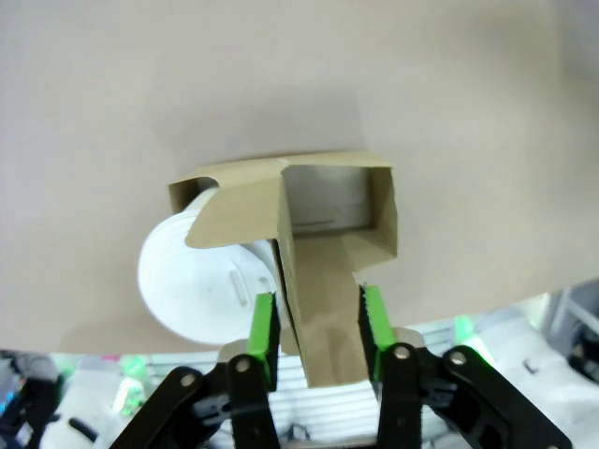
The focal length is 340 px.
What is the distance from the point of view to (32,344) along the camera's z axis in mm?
398

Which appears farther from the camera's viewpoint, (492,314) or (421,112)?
(492,314)

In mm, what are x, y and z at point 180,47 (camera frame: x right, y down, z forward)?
(-121, -185, 296)

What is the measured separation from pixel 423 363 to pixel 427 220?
29.2 cm

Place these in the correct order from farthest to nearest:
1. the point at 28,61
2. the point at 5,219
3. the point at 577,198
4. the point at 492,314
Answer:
the point at 492,314 > the point at 577,198 > the point at 5,219 > the point at 28,61

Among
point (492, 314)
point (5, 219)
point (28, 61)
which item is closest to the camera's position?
point (28, 61)

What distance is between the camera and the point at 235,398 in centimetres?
8.5

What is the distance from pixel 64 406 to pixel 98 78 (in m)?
0.53

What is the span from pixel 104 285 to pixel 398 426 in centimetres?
40.2

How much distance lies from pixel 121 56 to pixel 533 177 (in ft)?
1.65

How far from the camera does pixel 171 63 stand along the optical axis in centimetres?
30.0

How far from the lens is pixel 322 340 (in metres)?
0.19

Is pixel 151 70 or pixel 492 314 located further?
pixel 492 314

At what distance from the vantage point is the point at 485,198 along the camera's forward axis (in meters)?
0.36

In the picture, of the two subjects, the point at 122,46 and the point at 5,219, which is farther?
the point at 5,219

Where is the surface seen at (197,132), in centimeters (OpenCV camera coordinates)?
(-10.3, -9.8, 32.4)

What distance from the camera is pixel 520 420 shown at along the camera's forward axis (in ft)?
0.22

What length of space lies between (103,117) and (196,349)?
0.30 metres

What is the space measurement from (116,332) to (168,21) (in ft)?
1.26

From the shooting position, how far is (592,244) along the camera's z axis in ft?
1.30

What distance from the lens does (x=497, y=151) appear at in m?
0.34

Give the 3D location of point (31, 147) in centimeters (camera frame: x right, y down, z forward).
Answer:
(-32.6, -10.0, 31.2)

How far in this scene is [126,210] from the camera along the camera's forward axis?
13.57 inches
